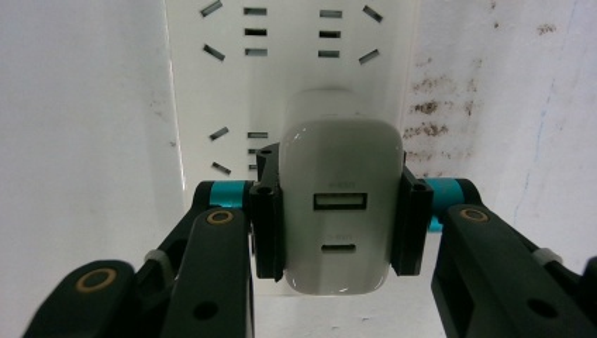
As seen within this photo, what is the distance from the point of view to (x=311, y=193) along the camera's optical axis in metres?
0.085

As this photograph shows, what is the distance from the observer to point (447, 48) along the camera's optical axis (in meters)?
0.136

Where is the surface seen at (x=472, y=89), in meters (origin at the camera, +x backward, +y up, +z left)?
(-0.143, 0.038, -0.082)

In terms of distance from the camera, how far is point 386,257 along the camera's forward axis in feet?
0.304

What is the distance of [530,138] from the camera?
5.99 inches

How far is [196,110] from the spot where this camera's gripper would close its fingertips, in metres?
0.055

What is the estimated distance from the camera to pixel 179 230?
0.080 m

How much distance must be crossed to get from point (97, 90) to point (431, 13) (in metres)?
0.150

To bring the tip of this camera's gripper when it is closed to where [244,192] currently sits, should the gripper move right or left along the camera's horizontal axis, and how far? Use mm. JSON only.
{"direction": "left", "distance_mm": 25}

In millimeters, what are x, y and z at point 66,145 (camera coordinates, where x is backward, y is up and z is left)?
(-143, 11, 108)

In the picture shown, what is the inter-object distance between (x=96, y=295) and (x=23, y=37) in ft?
0.435

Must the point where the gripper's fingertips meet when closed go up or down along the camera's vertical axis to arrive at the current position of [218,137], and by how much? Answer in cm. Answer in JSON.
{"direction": "up", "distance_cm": 2.1}

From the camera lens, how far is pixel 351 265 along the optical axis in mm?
92

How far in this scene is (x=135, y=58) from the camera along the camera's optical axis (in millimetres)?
131

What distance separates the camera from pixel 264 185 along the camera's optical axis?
0.086 meters

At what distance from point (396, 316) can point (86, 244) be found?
182 millimetres

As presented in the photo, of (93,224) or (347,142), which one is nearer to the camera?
(347,142)

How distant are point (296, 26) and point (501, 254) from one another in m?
0.089

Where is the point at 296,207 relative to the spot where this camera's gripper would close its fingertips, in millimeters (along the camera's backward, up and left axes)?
(26, -2, 9)

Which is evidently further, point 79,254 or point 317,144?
point 79,254

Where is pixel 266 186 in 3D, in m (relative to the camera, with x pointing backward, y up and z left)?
(-0.086, -0.005, 0.008)

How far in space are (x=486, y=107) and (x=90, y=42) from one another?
0.181 meters

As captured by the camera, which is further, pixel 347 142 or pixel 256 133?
pixel 256 133

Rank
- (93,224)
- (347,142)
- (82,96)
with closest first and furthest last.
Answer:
(347,142) → (82,96) → (93,224)

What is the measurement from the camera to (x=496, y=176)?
15.9cm

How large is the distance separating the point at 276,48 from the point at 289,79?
1.1 centimetres

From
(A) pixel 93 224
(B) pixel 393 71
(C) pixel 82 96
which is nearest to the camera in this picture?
(B) pixel 393 71
